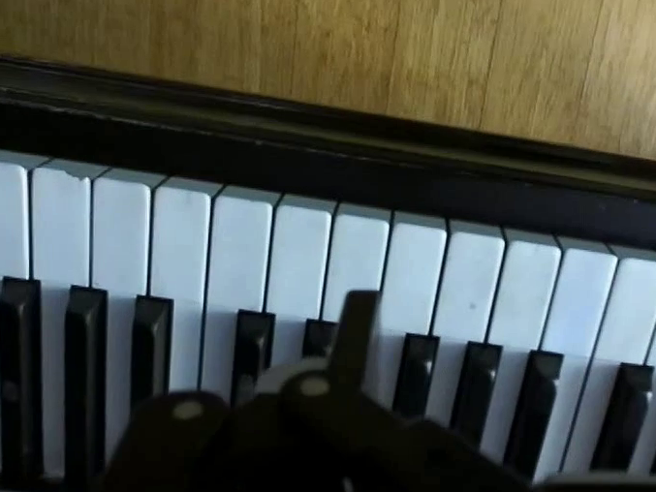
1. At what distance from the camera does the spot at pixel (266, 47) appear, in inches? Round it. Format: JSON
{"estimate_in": 40}
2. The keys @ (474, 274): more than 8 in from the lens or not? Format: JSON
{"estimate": true}
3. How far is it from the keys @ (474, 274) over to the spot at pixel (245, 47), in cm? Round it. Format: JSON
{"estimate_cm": 79}
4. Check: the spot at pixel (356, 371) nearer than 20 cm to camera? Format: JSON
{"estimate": true}
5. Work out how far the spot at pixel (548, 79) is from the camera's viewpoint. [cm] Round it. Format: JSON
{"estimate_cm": 97}
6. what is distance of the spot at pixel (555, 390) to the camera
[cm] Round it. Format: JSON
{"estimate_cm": 29}
